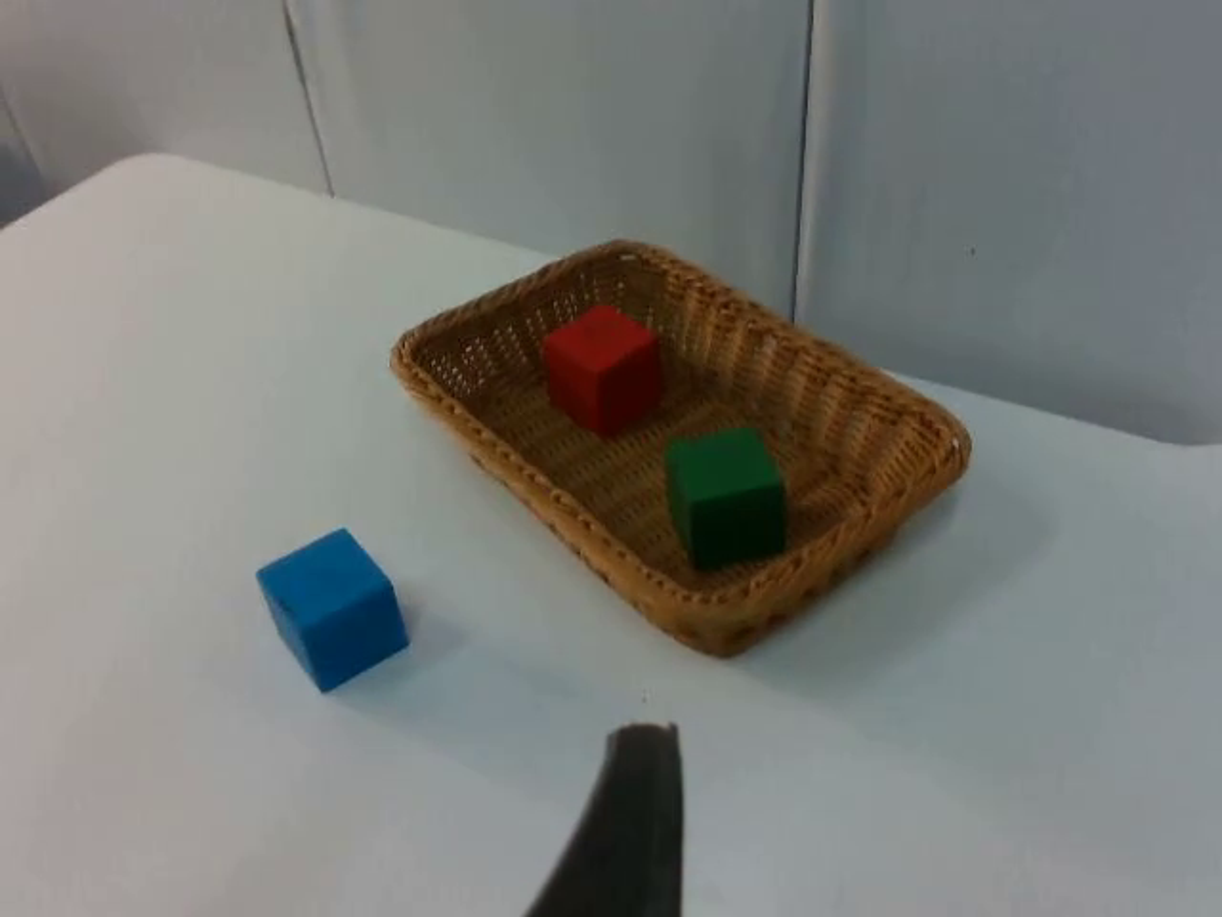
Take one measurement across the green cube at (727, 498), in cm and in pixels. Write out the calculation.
True size ≈ 6.6 cm
Edges: (715, 434), (739, 560)
Apparent size = √((739 − 715)² + (560 − 434)²) = 128 px
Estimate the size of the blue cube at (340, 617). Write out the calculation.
True size ≈ 6.8 cm
Edges: (301, 548), (369, 668)
Apparent size = √((369 − 301)² + (668 − 548)²) = 138 px
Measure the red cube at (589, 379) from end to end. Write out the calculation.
True size ≈ 7.6 cm
Edges: (552, 402), (657, 338)
Apparent size = √((657 − 552)² + (402 − 338)²) = 123 px
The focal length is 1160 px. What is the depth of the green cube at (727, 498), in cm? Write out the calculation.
Depth = focal length × true size ÷ apparent size = 1160 × 6.6 ÷ 128 = 59.8 cm
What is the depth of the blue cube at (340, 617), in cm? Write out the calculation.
Depth = focal length × true size ÷ apparent size = 1160 × 6.8 ÷ 138 = 57.2 cm
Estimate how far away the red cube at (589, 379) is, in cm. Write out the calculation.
Depth = focal length × true size ÷ apparent size = 1160 × 7.6 ÷ 123 = 71.7 cm
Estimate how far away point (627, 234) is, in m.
0.81
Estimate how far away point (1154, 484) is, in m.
0.64
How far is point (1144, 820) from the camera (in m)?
0.50
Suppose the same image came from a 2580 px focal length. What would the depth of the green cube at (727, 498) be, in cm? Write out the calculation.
Depth = focal length × true size ÷ apparent size = 2580 × 6.6 ÷ 128 = 133.0 cm
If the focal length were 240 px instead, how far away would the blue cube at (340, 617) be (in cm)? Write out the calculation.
Depth = focal length × true size ÷ apparent size = 240 × 6.8 ÷ 138 = 11.8 cm
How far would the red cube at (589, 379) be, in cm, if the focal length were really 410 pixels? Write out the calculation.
Depth = focal length × true size ÷ apparent size = 410 × 7.6 ÷ 123 = 25.3 cm
